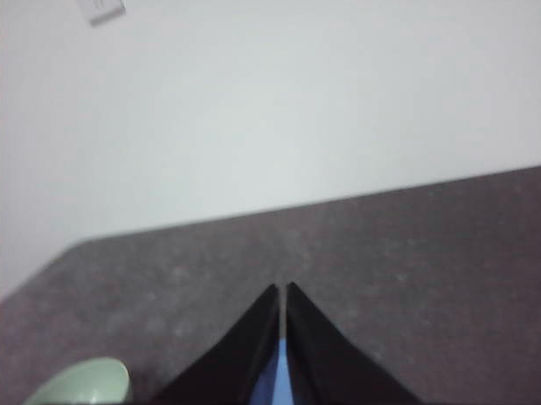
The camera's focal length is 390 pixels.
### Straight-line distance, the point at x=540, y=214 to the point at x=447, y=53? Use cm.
29.3

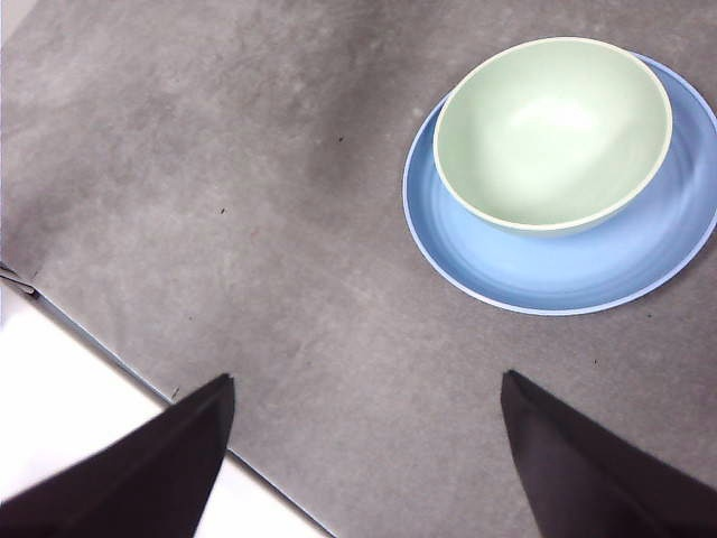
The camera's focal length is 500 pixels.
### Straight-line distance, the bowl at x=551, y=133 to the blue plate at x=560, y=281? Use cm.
11.4

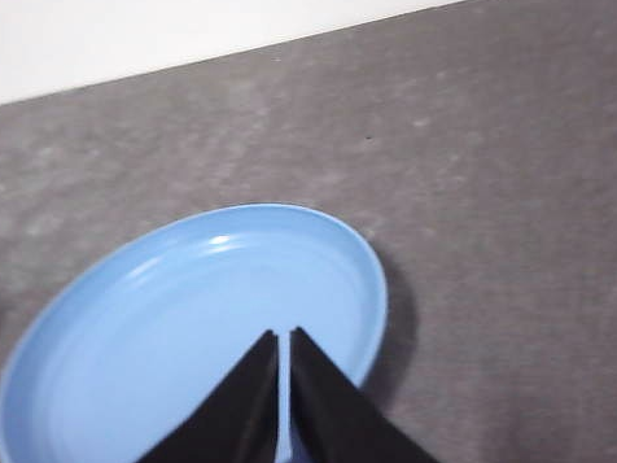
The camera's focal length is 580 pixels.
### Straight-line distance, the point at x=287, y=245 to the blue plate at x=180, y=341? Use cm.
8.5

